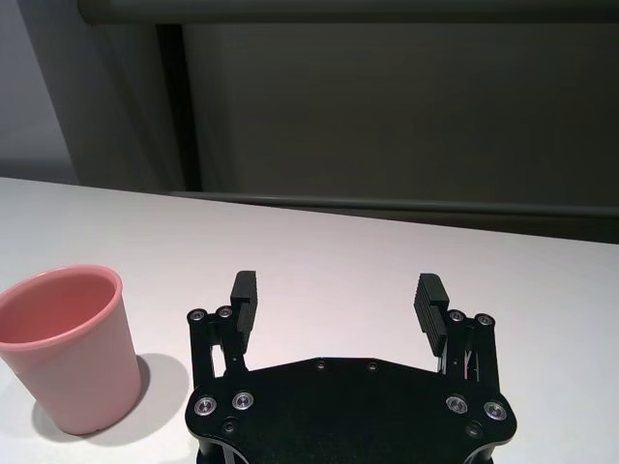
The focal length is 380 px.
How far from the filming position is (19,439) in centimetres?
22.7

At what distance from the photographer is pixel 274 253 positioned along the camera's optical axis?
399 mm

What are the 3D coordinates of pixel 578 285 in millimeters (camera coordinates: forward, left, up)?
(350, -247, -46)

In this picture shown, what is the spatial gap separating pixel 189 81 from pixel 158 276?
67.8 centimetres

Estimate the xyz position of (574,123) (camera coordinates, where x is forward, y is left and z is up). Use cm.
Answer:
(82.6, -57.6, 24.7)

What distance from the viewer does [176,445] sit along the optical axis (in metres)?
0.224

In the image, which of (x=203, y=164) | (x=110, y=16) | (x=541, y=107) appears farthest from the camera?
(x=203, y=164)

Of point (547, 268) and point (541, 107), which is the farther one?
point (541, 107)

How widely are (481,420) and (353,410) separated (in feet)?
0.110

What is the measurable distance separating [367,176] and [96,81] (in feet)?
1.960

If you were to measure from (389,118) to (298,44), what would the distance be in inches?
9.97

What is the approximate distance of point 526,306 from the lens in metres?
0.326

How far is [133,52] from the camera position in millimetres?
764

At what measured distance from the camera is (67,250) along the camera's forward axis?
1.327 feet

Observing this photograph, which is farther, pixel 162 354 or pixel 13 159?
pixel 13 159

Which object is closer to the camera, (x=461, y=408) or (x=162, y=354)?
(x=461, y=408)

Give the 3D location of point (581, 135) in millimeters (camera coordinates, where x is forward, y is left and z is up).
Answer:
(838, -599, 223)

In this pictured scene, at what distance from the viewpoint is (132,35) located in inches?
29.82

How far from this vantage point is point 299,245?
16.30 inches

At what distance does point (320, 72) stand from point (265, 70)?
0.122m

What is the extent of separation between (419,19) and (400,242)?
1.296 ft

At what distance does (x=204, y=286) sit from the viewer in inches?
13.92

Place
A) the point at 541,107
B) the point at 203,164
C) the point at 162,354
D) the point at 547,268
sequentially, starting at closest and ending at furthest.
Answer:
the point at 162,354
the point at 547,268
the point at 541,107
the point at 203,164
